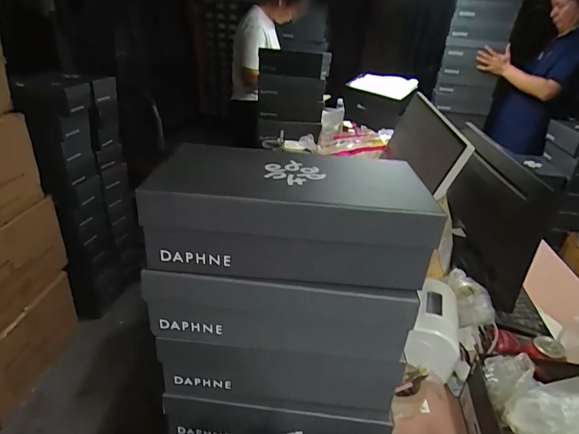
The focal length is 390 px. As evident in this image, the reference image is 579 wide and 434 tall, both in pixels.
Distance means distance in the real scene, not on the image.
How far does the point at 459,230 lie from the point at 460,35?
5.707ft

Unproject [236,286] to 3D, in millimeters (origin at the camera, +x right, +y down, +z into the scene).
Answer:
(-57, 75, 418)

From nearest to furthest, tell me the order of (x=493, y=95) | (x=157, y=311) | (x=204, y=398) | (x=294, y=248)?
1. (x=294, y=248)
2. (x=157, y=311)
3. (x=204, y=398)
4. (x=493, y=95)

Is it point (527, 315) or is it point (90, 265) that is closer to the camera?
point (527, 315)

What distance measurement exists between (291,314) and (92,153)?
123.5cm

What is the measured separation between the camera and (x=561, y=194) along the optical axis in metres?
1.788

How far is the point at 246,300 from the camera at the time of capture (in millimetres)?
427

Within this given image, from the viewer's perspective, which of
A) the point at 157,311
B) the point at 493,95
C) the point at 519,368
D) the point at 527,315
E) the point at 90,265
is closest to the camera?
the point at 157,311

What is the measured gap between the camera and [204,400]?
1.649ft

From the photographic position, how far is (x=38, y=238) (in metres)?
1.319

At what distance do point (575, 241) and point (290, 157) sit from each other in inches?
73.63

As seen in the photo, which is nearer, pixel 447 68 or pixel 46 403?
pixel 46 403

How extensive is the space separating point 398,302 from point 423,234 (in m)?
0.081

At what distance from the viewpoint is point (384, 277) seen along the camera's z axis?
413mm

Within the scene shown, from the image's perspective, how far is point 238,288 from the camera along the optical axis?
41.9 cm

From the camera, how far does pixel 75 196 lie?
4.660 ft

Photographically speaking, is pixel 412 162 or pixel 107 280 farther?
pixel 107 280

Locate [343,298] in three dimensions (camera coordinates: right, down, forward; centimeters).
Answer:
(5.8, 8.8, 41.8)

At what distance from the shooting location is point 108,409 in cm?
139.1

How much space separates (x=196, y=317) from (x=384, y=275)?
0.217 metres

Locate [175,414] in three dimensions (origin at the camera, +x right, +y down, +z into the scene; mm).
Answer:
(-152, 264, 519)

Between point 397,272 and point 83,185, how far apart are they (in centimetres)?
135.0

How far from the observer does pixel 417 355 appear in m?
0.757
